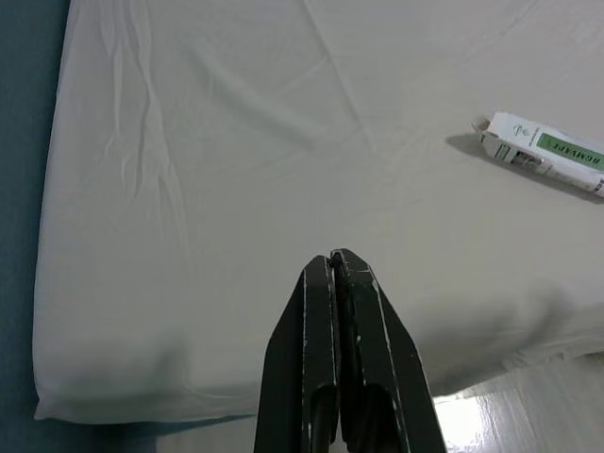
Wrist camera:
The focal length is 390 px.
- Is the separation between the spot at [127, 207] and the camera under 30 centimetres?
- No.
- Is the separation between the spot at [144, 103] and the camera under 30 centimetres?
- No.
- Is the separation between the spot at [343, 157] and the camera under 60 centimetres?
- Yes.
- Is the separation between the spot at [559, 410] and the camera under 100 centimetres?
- Yes.
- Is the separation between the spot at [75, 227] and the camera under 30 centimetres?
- No.
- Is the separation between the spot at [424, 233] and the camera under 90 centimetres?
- Yes.
